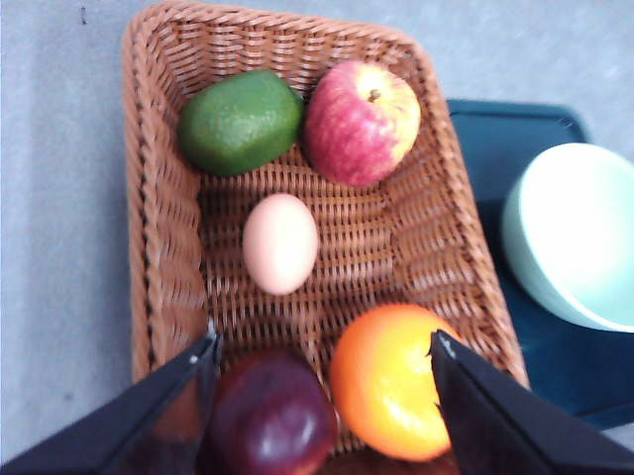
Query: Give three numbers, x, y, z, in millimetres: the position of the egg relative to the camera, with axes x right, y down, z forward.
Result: (-27, 3, 251)
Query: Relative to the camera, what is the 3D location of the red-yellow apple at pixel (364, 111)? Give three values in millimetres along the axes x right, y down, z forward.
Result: (20, -72, 258)
